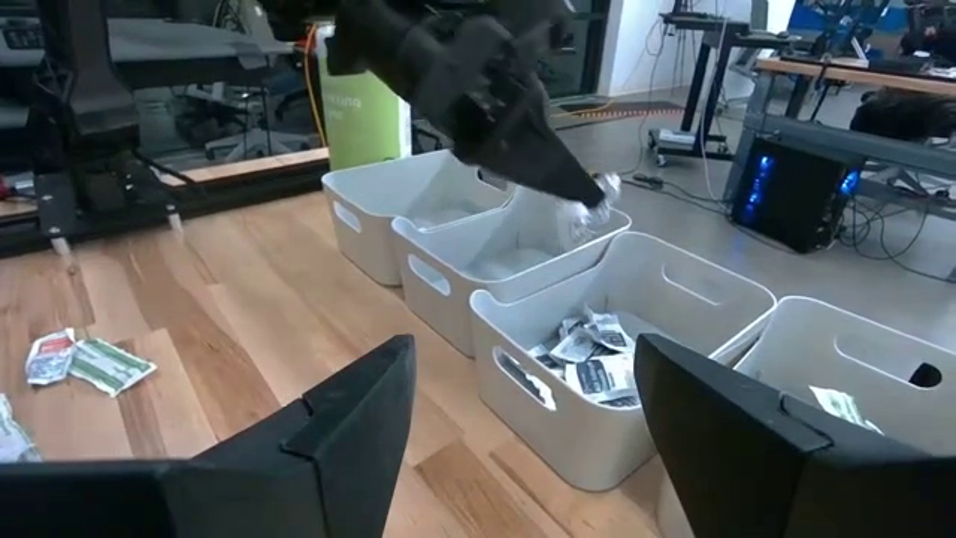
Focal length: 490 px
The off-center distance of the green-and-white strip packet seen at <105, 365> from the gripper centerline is 0.303 meters to the left.
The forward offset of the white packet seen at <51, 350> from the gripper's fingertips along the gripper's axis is 0.234 meters.
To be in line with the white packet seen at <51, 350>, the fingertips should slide 0.355 meters to the left.
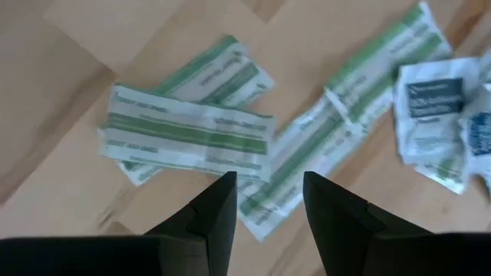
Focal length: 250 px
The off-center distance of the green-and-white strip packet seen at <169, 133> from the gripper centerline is 0.050 meters to the left.
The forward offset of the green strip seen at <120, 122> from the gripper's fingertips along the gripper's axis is 0.017 meters.
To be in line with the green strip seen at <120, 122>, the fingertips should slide 0.072 meters to the left.
